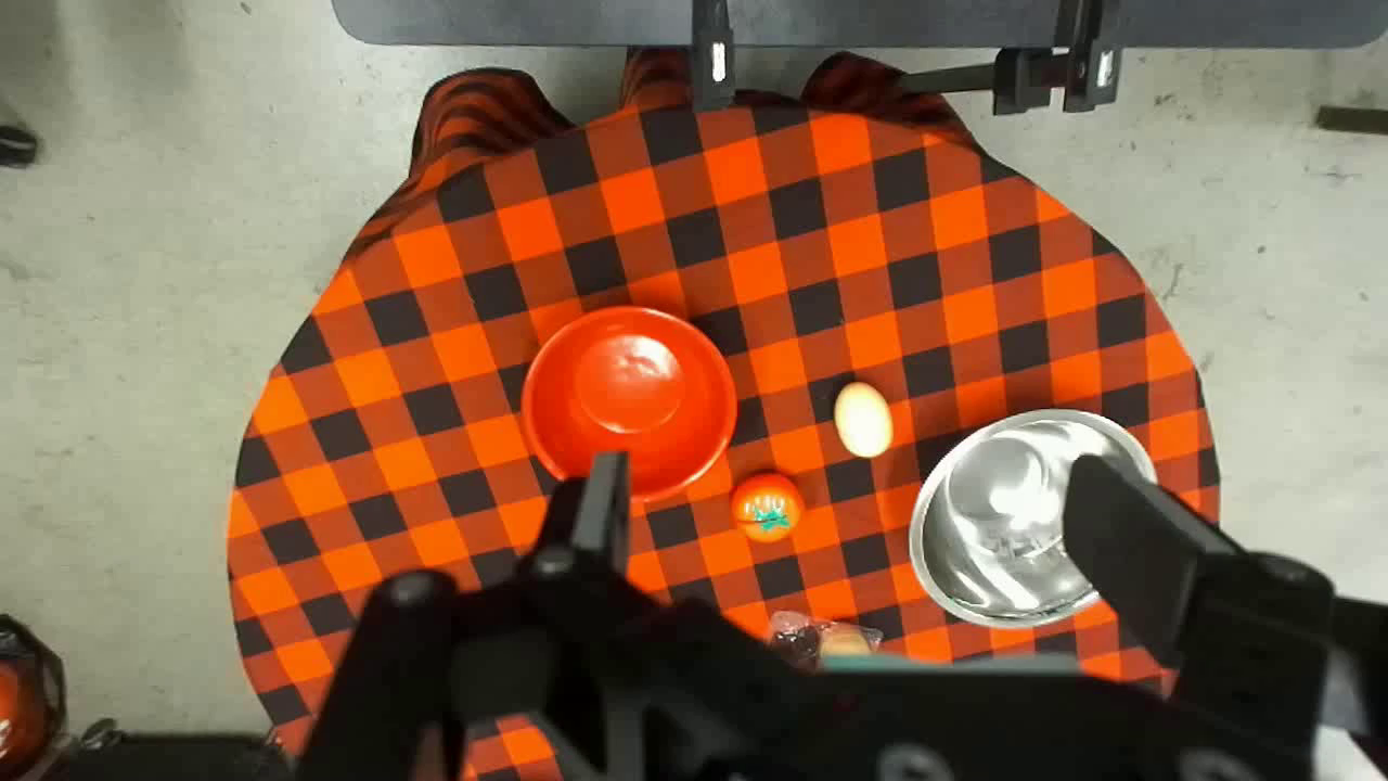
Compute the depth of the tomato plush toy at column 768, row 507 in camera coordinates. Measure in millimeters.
Its depth is about 665 millimeters.
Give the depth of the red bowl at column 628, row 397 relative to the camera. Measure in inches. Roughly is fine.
The depth is 26 inches.
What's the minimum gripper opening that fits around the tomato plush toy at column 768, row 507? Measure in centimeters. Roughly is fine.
Something like 6 centimeters.
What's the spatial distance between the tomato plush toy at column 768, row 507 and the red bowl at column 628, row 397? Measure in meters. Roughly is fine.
About 0.15 meters, straight-line.
